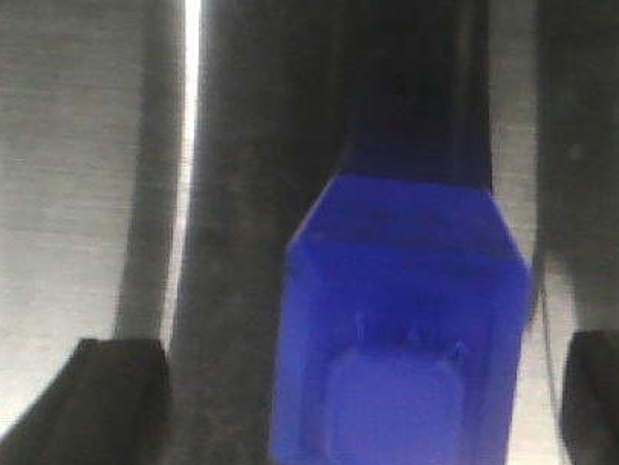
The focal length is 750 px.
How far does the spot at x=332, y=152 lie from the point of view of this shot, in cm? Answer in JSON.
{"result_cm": 18.6}
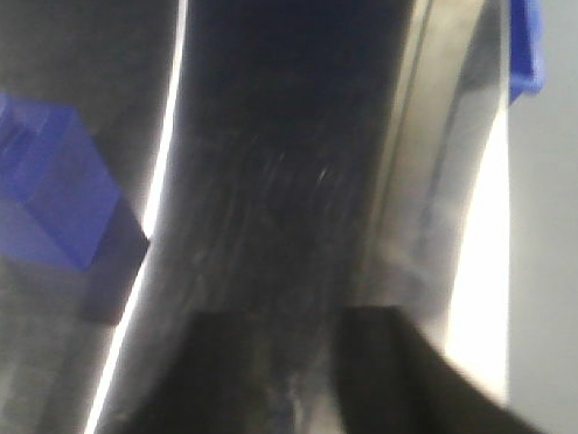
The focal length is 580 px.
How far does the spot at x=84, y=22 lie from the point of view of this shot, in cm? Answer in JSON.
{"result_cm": 33.7}
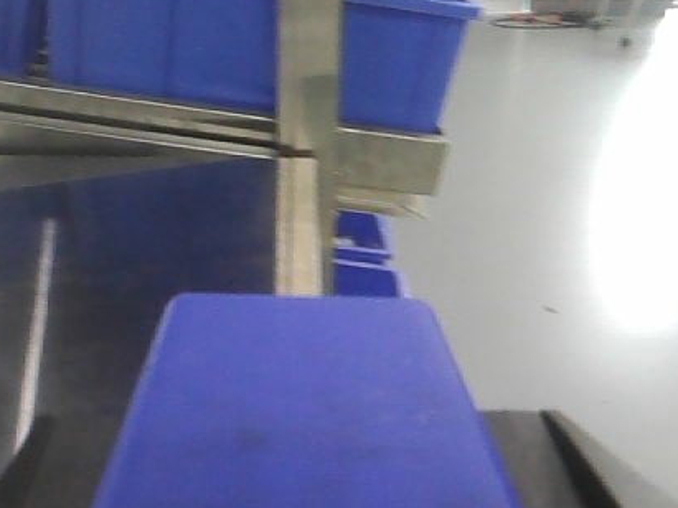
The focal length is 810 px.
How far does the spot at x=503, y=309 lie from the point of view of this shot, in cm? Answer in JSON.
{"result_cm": 196.5}
